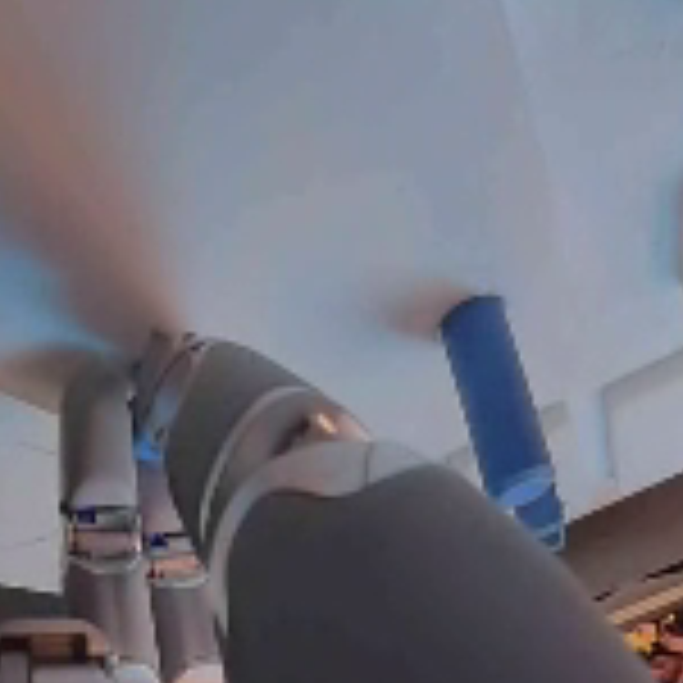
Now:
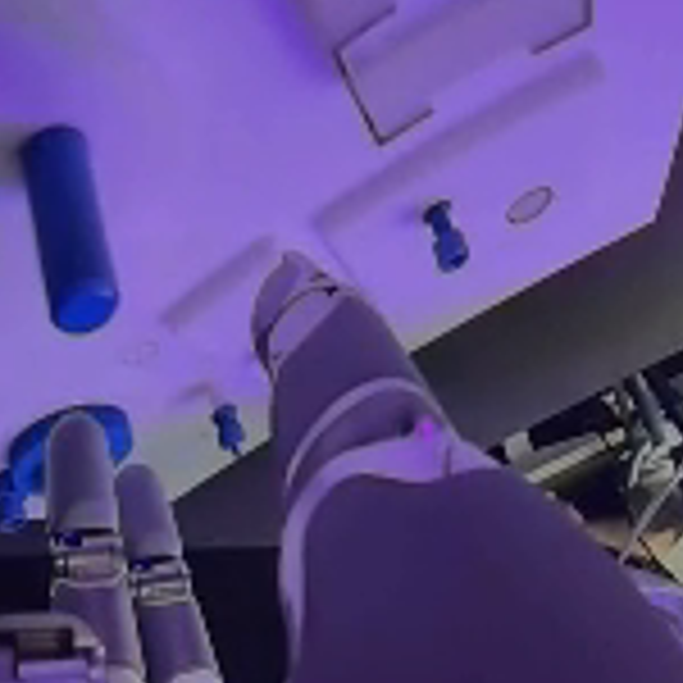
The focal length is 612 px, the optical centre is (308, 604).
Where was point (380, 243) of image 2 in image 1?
[649, 418]
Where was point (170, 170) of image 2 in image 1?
[523, 337]
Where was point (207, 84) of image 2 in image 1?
[588, 270]
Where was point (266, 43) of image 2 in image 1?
[646, 245]
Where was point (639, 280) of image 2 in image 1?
out of view
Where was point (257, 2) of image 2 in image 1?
[656, 211]
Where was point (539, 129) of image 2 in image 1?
out of view
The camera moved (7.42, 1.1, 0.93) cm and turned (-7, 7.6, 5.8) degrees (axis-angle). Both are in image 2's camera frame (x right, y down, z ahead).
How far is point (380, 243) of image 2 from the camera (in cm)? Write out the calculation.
Same point in image 1: (649, 418)
Lens distortion: too large to triangulate
Estimated depth ≈ 22.7 cm
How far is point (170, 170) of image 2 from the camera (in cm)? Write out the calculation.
Same point in image 1: (523, 337)
Lens distortion: too large to triangulate
Estimated depth ≈ 15.9 cm
